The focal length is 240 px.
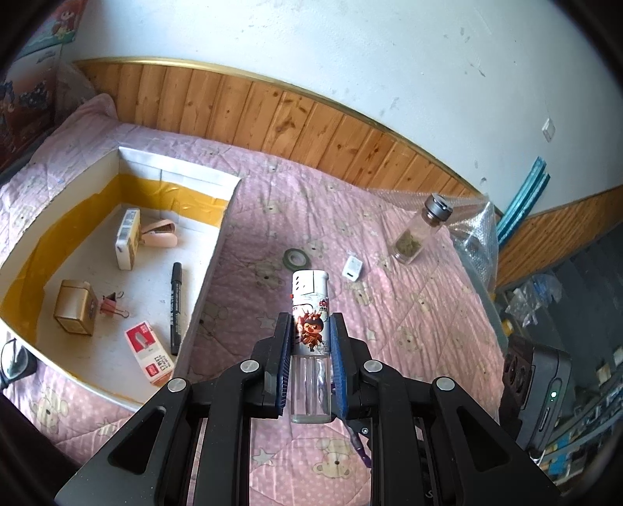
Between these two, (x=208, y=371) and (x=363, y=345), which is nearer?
(x=363, y=345)

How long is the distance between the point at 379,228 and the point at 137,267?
0.55 metres

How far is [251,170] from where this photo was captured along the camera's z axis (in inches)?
22.76

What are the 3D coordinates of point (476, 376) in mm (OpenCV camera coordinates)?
(380, 269, 394)

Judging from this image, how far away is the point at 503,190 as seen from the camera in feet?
2.49

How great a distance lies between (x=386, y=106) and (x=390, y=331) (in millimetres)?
603

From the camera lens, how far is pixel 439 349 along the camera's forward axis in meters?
0.41

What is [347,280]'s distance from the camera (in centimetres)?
44.5

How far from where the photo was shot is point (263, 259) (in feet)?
1.30

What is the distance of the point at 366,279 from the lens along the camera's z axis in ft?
1.54

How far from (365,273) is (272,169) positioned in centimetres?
37.1

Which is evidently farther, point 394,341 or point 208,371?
point 394,341

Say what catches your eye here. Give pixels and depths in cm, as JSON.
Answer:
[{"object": "quilt", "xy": [409, 311], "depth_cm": 45.5}, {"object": "open box", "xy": [214, 249], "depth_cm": 22.0}, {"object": "lighter", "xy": [310, 343], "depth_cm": 10.9}, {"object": "marker", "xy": [176, 308], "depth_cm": 26.3}]

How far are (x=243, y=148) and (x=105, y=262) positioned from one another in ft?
1.65

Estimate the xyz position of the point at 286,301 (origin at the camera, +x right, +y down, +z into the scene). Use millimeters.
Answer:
(-32, 66, 359)

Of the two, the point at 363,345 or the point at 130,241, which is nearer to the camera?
the point at 363,345

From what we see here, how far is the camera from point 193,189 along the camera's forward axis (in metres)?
0.32

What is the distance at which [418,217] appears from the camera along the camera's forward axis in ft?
1.70
